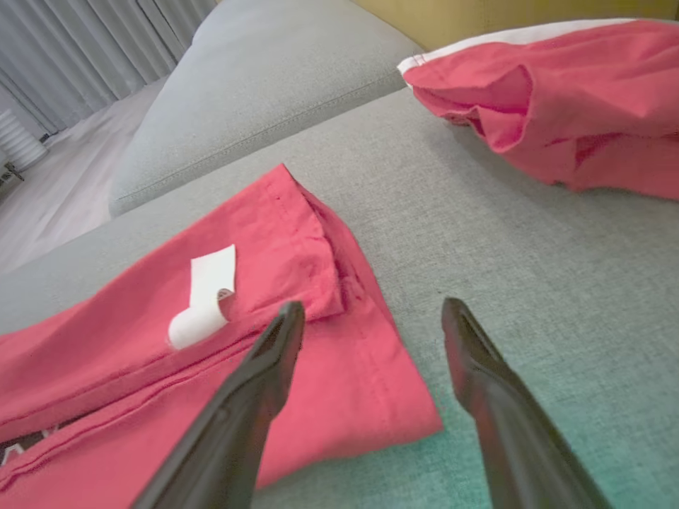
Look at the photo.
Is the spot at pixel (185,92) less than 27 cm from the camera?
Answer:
no
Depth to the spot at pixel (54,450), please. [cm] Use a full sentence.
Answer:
The distance between the lens and the spot at pixel (54,450) is 15.5 cm.
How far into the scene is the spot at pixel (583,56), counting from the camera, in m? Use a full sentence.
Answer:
Along the camera's viewing axis, the spot at pixel (583,56) is 0.179 m out.
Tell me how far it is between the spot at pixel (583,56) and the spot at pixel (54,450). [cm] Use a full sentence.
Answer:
The estimated distance from the spot at pixel (54,450) to the spot at pixel (583,56) is 32.3 cm.
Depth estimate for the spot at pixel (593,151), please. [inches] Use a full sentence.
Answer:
The spot at pixel (593,151) has a depth from the camera of 5.3 in.
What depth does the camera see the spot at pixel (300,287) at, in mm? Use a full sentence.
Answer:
From the lens, the spot at pixel (300,287) is about 152 mm away.
